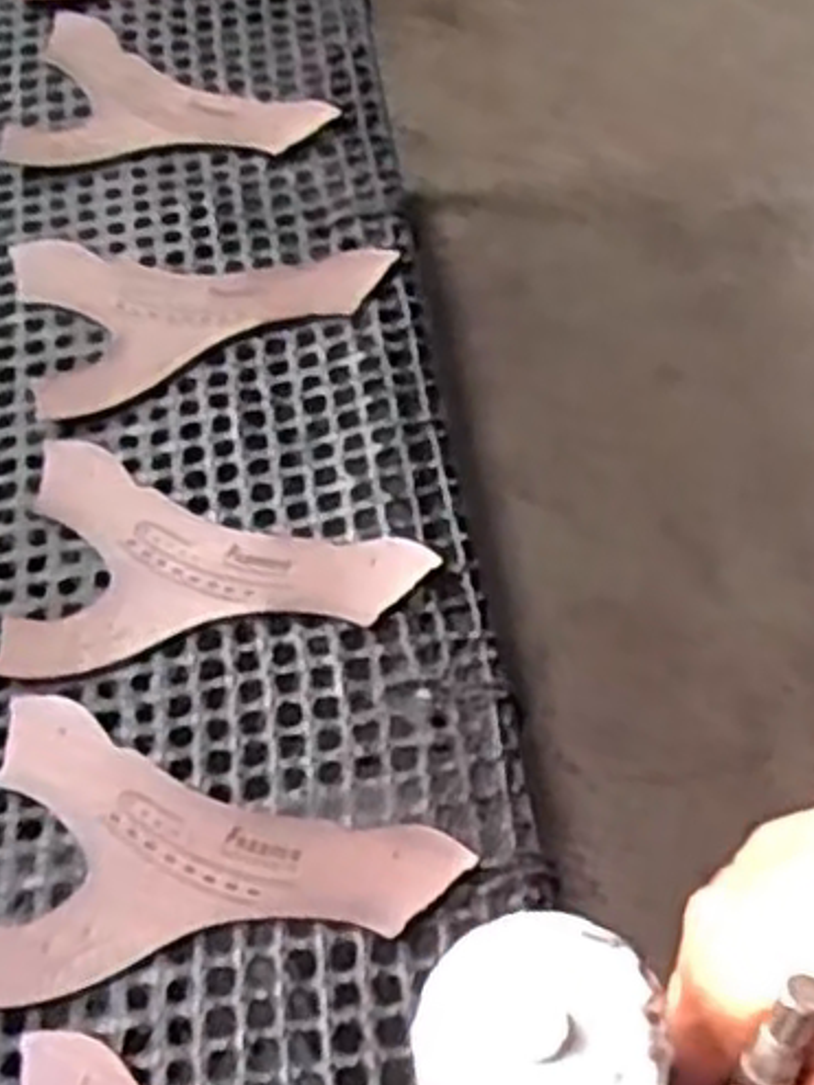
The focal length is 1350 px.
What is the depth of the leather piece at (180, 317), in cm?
79.3
